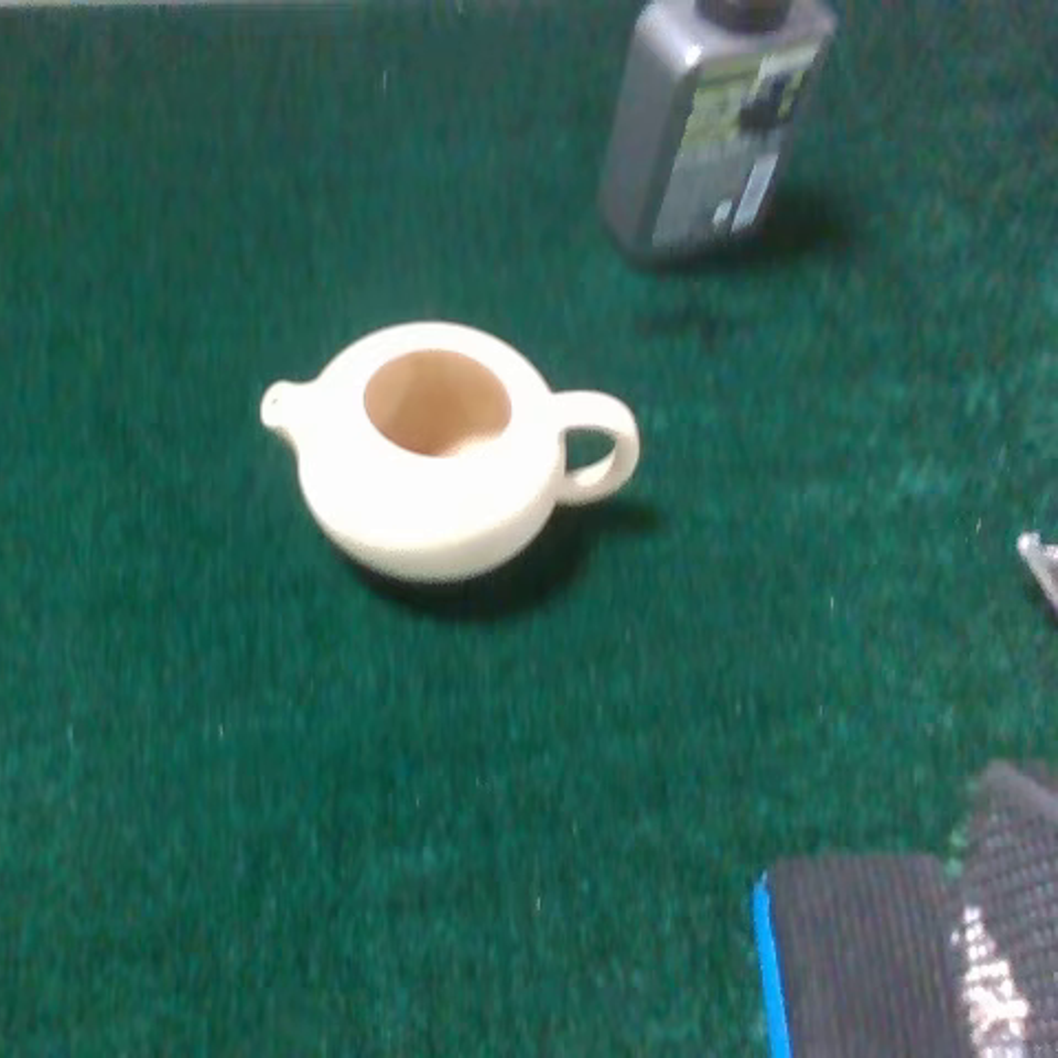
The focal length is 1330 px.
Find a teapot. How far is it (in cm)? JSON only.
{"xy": [430, 455], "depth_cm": 44.2}
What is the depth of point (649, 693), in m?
0.413
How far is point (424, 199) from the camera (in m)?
0.546
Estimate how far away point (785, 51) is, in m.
0.445
